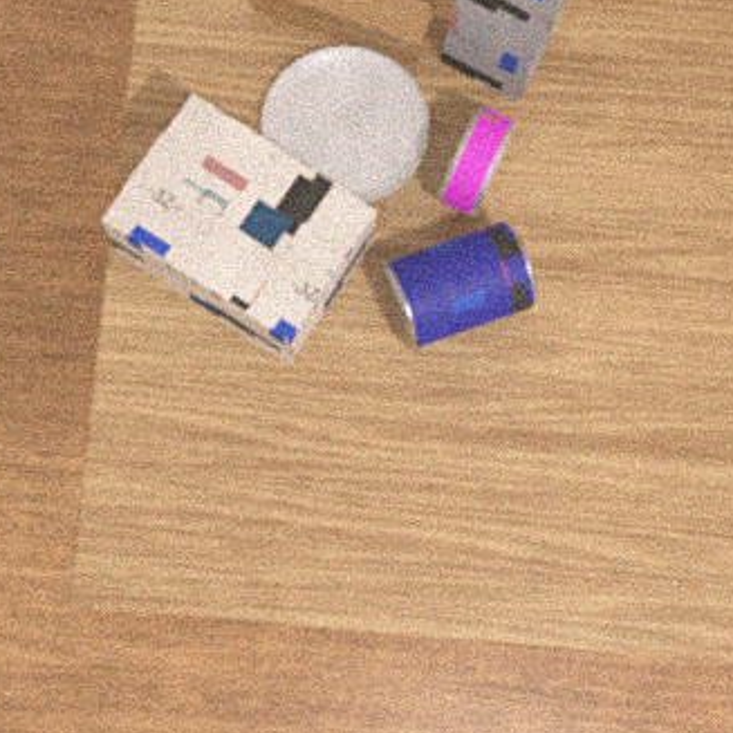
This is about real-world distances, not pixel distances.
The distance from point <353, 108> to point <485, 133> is 0.140 meters.
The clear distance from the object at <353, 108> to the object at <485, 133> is 0.026 meters.
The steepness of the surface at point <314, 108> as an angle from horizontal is 0 degrees.
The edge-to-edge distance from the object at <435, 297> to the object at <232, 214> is 0.022 meters.
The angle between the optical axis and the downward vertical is 11 degrees.
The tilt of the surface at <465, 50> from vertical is 0 degrees.
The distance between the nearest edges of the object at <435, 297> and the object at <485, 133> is 0.015 meters.
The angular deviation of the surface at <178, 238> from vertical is 90 degrees.
